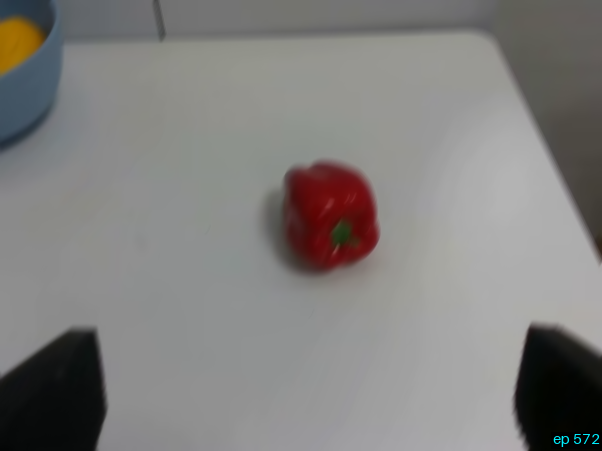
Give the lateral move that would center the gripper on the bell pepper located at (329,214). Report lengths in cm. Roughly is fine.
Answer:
right: 2
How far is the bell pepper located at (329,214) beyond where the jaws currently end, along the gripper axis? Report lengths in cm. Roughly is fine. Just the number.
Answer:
29
